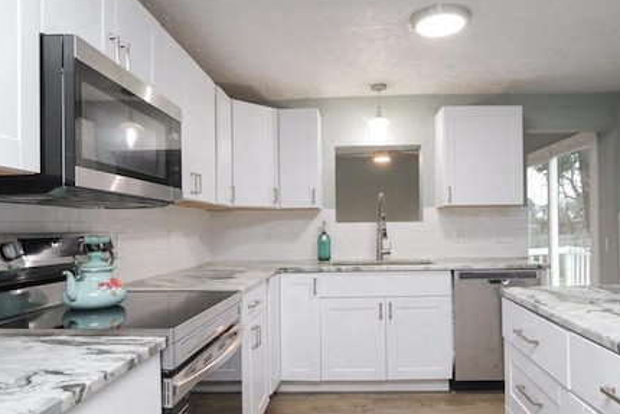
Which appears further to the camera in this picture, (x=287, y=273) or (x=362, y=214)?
(x=362, y=214)

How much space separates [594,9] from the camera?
2114 millimetres

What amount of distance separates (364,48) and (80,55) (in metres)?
1.77

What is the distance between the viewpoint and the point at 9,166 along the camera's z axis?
1.10 m

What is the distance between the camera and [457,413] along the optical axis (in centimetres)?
260

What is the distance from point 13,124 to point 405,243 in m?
2.96

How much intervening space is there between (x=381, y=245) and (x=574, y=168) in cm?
270

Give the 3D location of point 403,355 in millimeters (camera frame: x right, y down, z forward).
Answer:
(657, 1039, 2923)

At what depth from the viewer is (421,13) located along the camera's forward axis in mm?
2160

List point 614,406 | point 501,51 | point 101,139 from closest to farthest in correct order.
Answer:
point 614,406
point 101,139
point 501,51

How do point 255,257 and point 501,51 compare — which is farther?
point 255,257

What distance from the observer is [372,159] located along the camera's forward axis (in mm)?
3707

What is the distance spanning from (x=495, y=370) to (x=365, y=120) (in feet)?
7.22

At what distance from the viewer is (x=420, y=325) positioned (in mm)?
2933

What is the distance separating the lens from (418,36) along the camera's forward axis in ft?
8.07

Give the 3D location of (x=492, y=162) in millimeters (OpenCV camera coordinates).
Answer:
(1422, -346, 3229)

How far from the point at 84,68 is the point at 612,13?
2.47m

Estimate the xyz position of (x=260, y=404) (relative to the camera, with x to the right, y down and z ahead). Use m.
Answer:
(-0.27, 1.10, 2.38)

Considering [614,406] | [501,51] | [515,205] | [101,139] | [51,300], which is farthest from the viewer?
[515,205]

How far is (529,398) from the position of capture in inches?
58.5

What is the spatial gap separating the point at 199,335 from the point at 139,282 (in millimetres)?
1101

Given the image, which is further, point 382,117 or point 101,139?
point 382,117

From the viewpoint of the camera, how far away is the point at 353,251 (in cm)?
363
